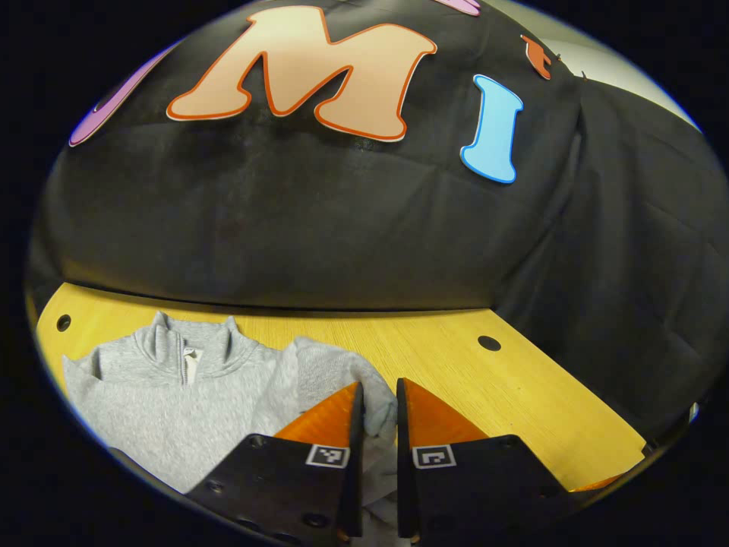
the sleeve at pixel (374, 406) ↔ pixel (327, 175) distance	282 mm
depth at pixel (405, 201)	328 mm
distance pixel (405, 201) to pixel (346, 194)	86 mm
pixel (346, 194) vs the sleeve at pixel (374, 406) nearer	the sleeve at pixel (374, 406)
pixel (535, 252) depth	485 mm
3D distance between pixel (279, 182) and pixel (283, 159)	33 mm
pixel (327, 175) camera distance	280 mm
